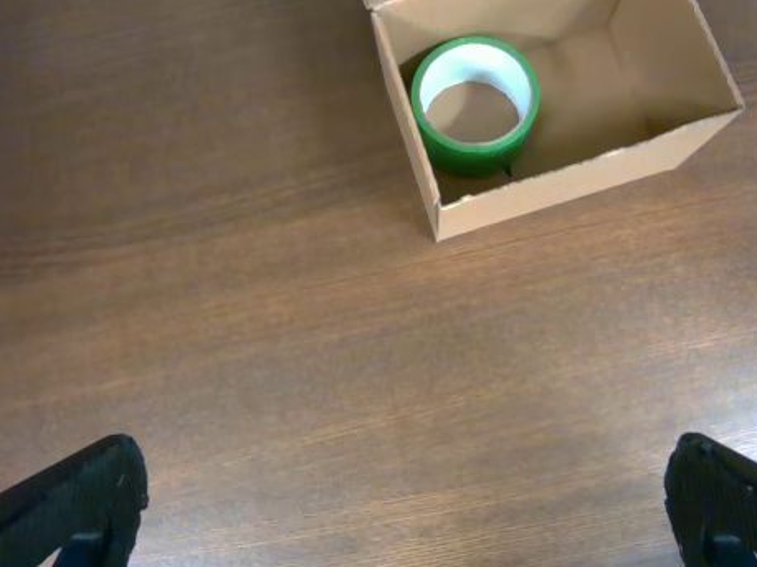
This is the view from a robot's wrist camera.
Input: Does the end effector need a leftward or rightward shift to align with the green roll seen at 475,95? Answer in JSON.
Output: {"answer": "right"}
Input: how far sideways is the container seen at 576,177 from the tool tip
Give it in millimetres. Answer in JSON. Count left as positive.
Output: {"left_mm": -106}
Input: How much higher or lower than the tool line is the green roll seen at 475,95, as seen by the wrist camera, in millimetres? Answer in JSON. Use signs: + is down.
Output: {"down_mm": -9}
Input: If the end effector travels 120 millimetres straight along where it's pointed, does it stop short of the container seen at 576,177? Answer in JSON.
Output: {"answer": true}
